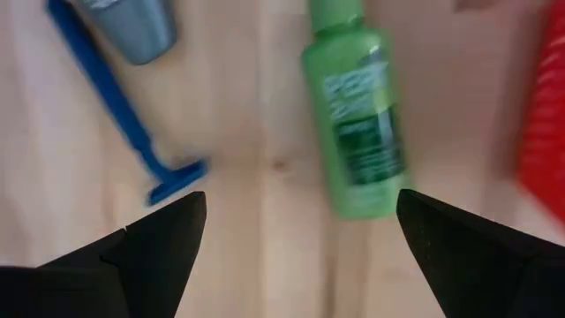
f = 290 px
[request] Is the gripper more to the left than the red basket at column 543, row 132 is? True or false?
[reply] True
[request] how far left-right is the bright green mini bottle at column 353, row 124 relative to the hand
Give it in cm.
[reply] Right: 1.9 cm
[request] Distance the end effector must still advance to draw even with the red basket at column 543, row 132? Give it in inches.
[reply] 0.9 in
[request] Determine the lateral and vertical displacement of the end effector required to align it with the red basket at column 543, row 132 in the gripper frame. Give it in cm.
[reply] Right: 10.1 cm / up: 2.3 cm
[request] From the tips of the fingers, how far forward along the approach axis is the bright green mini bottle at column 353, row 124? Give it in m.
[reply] 0.019 m
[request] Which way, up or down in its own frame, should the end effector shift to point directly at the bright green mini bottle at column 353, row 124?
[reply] Up
